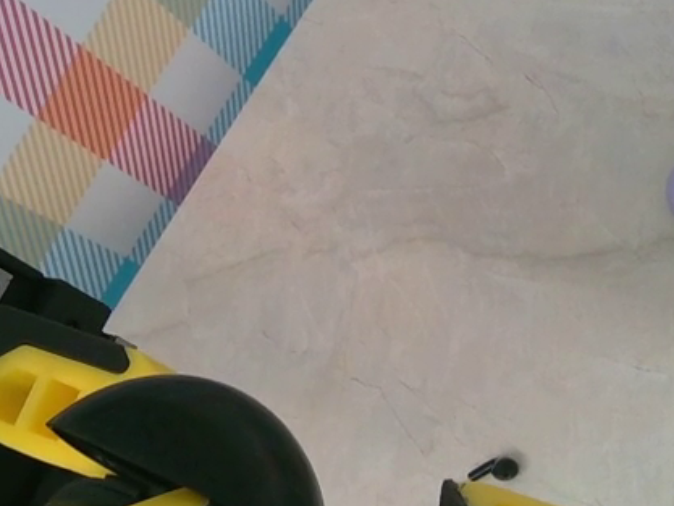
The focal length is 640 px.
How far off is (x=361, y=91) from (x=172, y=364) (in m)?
0.32

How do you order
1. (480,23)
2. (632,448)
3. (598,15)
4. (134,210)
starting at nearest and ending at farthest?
(632,448)
(598,15)
(480,23)
(134,210)

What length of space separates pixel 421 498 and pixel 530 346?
0.12 meters

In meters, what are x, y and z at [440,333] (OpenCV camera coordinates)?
(0.072, 0.056, 0.441)

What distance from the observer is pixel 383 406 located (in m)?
0.44

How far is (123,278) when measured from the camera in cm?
77.0

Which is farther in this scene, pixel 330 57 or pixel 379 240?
pixel 330 57

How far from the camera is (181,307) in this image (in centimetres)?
63.3

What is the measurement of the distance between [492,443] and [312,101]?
39.3 centimetres

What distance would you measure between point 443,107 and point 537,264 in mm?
176

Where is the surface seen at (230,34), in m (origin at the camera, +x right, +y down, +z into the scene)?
(-0.125, -0.255, 0.750)

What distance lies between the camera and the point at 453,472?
39.3 centimetres

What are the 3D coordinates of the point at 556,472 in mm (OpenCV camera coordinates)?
(124, 125, 357)

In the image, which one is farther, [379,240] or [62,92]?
[62,92]

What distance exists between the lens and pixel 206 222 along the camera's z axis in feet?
2.20

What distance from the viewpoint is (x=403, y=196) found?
518mm

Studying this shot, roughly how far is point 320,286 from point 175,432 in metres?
0.44

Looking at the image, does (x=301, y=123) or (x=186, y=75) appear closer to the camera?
(x=301, y=123)

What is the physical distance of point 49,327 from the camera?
0.425 feet

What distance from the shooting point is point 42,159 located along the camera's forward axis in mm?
663

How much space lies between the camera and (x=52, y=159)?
0.67 m

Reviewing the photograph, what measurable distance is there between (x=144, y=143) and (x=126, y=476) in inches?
26.70

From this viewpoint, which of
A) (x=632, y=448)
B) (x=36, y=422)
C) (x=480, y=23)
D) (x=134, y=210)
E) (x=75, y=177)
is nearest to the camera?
(x=36, y=422)
